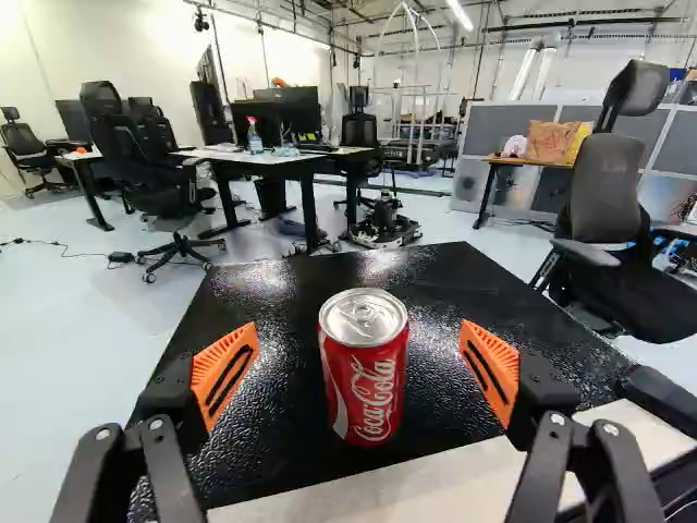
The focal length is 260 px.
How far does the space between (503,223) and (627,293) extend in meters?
2.263

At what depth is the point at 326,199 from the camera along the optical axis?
153.48 inches

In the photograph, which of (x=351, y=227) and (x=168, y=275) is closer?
(x=168, y=275)

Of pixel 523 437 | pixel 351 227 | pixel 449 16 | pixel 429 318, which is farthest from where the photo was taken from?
pixel 449 16

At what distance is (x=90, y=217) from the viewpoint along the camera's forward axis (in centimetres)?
316.2

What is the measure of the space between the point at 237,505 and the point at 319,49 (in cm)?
830.9

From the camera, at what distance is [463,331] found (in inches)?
7.02

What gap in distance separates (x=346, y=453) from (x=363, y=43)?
836.3 cm

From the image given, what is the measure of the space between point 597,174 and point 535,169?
2.127 m

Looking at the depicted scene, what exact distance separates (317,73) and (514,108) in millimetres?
5665

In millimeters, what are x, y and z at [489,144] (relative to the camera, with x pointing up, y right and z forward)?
(1425, 1464, 2890)

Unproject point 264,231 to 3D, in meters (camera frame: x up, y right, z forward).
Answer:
(0.431, -1.001, 2.770)

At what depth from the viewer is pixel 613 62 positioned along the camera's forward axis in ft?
16.741

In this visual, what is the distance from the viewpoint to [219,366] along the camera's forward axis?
0.446ft

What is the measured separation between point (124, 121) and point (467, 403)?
198.3cm

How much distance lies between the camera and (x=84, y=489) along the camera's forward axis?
8.0 cm

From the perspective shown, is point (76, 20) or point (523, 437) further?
point (76, 20)

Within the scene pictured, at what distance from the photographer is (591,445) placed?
0.328ft

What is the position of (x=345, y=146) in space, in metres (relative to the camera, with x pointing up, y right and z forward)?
(1.208, -0.120, 2.503)

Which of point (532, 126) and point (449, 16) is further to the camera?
point (449, 16)

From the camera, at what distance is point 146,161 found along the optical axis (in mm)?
1537

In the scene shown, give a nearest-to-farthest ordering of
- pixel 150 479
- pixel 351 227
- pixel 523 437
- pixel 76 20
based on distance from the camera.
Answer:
1. pixel 150 479
2. pixel 523 437
3. pixel 351 227
4. pixel 76 20

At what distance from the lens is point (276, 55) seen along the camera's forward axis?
5.663 m
